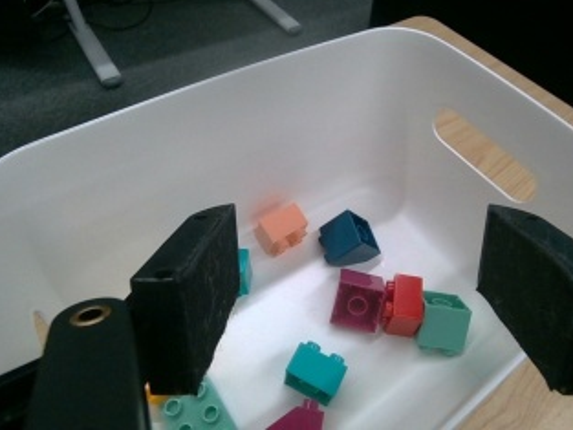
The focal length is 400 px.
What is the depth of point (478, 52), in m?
0.520
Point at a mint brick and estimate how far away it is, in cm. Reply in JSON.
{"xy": [443, 322], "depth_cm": 25.8}
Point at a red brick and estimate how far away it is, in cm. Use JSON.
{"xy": [405, 302], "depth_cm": 26.1}
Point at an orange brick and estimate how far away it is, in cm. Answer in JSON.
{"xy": [282, 229], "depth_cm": 28.7}
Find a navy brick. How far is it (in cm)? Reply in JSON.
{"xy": [348, 238], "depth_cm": 29.1}
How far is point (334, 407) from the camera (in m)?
0.247
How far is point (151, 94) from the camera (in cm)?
139.9
